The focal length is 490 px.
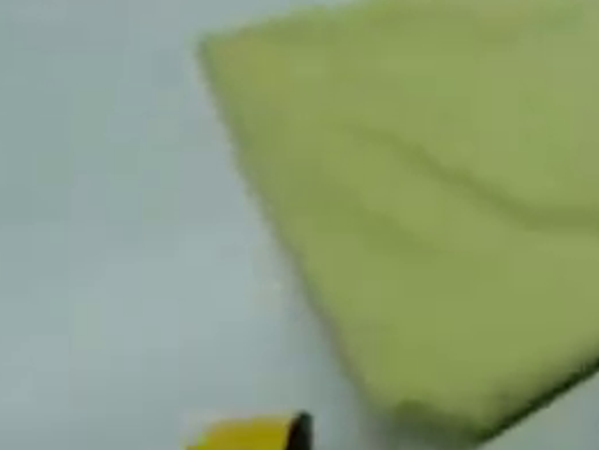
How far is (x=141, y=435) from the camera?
0.144 m

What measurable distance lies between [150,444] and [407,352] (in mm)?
93

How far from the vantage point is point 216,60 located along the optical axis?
0.706ft

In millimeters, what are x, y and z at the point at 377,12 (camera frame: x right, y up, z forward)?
(36, 113, 240)

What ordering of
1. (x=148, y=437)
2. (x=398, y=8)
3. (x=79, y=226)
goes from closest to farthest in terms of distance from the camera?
(x=148, y=437) → (x=79, y=226) → (x=398, y=8)

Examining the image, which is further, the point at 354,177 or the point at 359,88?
the point at 359,88

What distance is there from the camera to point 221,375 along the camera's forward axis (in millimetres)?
155

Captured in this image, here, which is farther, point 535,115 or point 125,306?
point 535,115

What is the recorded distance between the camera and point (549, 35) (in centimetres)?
24.5

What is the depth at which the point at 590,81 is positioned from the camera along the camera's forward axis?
22.9 cm

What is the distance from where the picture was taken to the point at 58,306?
0.162m

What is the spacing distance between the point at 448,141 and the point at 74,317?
0.548ft

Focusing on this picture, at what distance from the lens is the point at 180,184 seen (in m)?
0.187

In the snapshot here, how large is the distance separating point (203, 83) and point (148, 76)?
0.028 metres

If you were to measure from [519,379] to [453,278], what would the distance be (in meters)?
0.045

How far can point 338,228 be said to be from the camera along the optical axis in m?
0.179

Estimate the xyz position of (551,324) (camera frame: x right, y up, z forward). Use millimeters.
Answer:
(93, -39, 163)

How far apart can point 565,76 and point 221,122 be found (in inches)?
7.19

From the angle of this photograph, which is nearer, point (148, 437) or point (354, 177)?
point (148, 437)

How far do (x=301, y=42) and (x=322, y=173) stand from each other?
0.076 m

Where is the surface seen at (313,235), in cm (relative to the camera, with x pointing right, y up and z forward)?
(0.5, -0.4, 17.7)

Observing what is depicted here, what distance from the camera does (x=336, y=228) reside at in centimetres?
17.9

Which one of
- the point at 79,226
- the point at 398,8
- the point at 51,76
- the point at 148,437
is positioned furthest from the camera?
the point at 398,8
